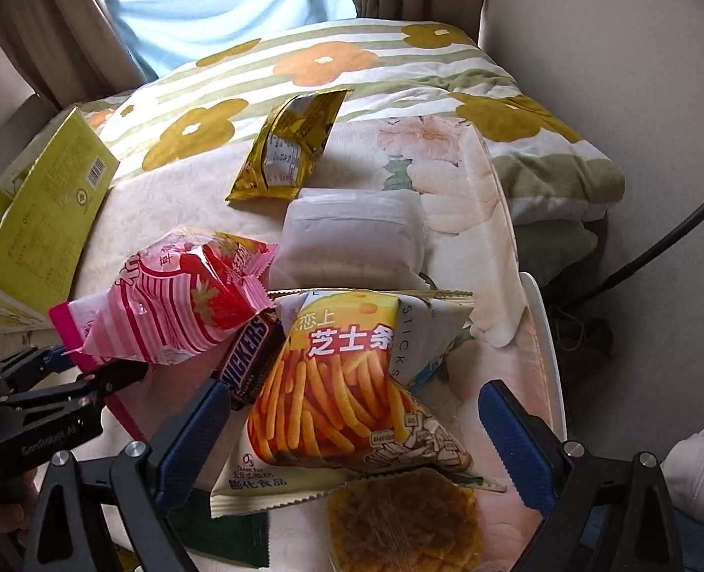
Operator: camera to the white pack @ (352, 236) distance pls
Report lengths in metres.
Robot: 0.178
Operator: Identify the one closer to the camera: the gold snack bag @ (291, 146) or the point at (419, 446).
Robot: point at (419, 446)
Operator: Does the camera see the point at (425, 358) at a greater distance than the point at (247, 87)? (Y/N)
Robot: N
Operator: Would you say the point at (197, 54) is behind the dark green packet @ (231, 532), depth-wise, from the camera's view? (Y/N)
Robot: Y
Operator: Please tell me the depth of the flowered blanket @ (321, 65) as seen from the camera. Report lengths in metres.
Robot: 0.668
